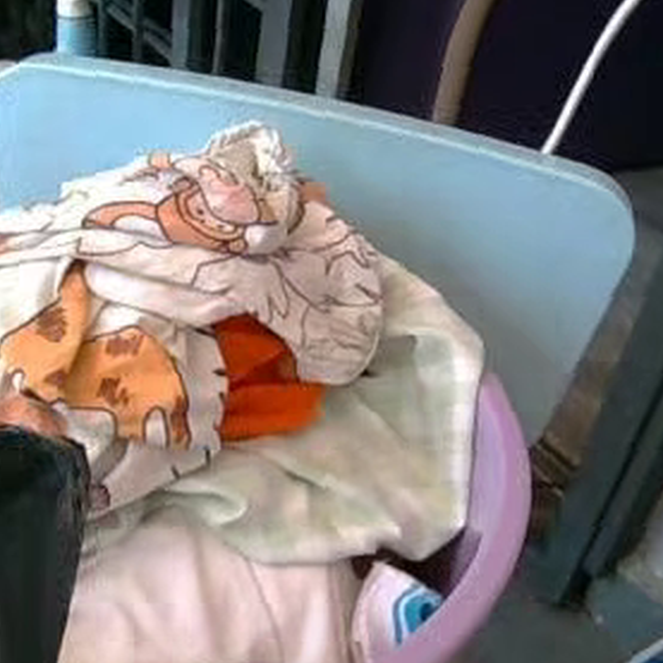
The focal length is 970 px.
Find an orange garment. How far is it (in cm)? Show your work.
Location: (269, 400)
Opposite edges: (269, 332), (273, 435)
Size in pixels = √((273 - 269)² + (435 - 332)²) = 103 px
Physical size ≈ 4.7 cm
Distance from the camera = focal length × physical size / size in pixels = 970 × 4.7 / 103 = 44.3 cm
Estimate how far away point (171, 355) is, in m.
0.38
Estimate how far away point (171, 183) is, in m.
0.42
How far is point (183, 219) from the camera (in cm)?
40.5
